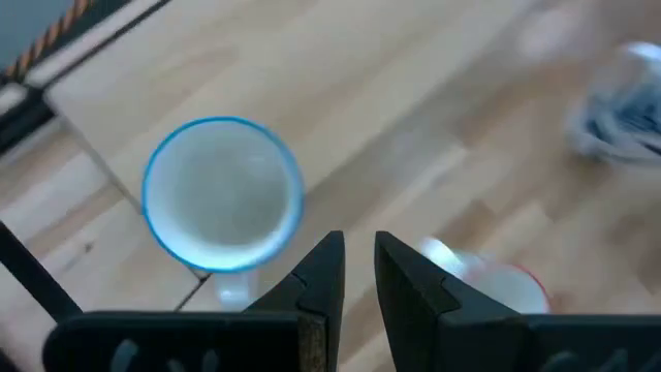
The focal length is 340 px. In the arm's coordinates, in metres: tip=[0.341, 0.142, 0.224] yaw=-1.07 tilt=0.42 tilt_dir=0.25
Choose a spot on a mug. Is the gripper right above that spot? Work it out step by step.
Mug: pixel (223, 180)
Going straight down, the gripper lands at: (319, 221)
Error right in the image ≈ -0.066 m
Error up in the image ≈ 0.029 m
Image right, in the arm's axes = (cos(yaw), sin(yaw)) = (cos(-1.07), sin(-1.07)) = (0.480, -0.877)
Image up, in the arm's axes = (-sin(yaw), cos(yaw)) = (0.877, 0.480)
Move = error right · image right + error up · image up = -0.066 · (0.480, -0.877) + 0.029 · (0.877, 0.480) = (-0.006, 0.072) m
New position = tip + move = (0.341, 0.142) + (-0.006, 0.072) = (0.335, 0.214) m
Distance to move = √((-0.006)² + 0.072²) = 0.072 m
Lined up (within 0.02 m)? 0.072 ≥ 0.02, so no
